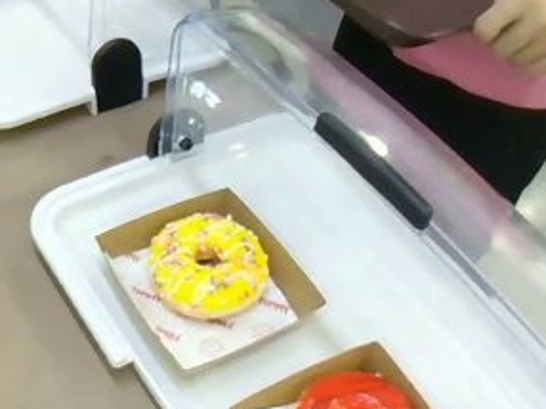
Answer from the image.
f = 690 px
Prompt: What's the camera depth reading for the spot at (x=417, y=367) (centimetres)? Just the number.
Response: 53.0

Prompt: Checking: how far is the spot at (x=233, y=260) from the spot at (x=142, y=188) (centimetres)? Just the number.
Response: 11.8

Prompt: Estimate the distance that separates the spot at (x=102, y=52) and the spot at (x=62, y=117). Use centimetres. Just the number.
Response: 8.1

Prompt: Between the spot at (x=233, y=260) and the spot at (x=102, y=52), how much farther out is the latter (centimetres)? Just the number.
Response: 11.6

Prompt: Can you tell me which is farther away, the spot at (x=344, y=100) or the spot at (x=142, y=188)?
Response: spot at (x=142, y=188)

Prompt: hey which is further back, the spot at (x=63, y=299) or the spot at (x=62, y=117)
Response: spot at (x=62, y=117)

